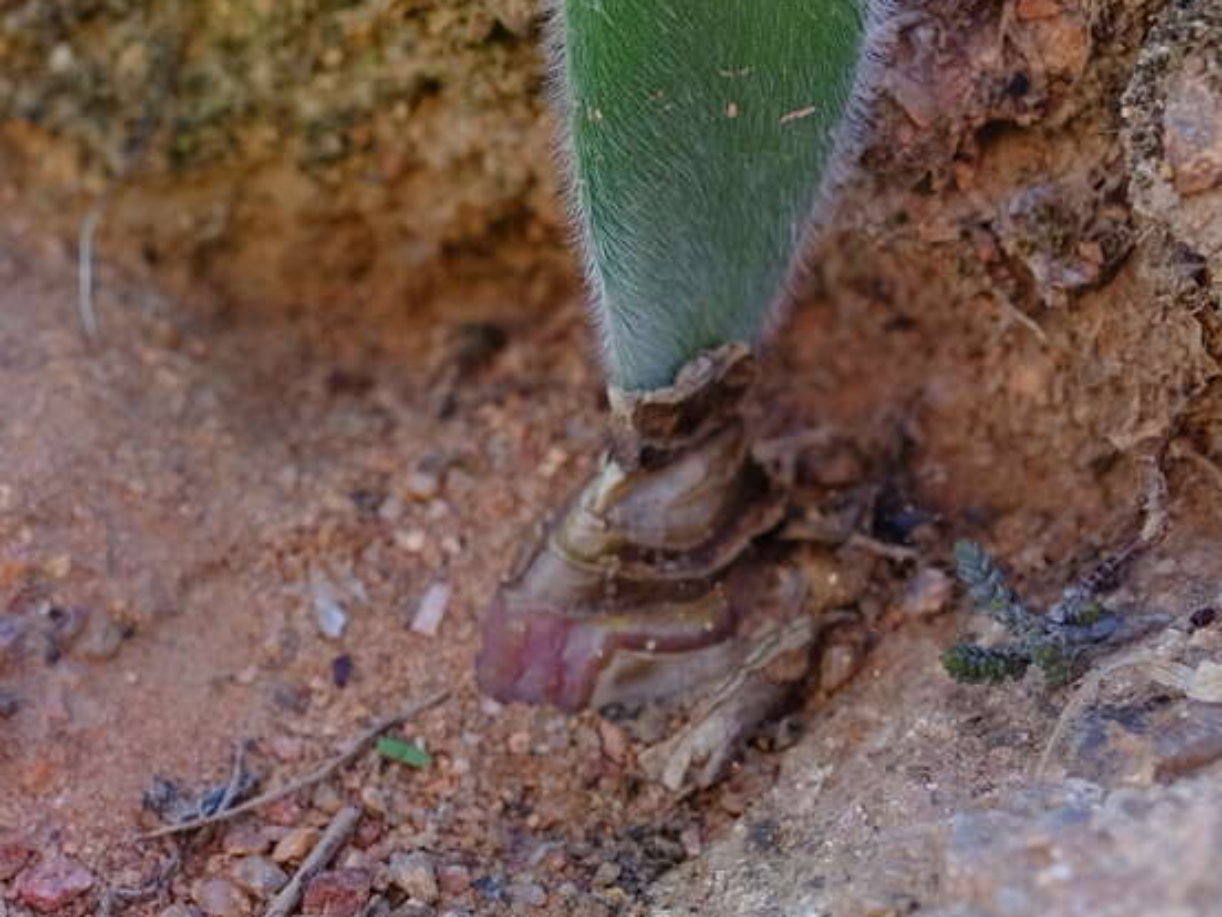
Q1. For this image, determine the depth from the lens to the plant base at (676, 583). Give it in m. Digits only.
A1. 0.166

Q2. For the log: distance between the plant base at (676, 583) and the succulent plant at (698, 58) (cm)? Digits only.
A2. 2.7

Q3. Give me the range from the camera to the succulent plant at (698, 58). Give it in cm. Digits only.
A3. 15.4

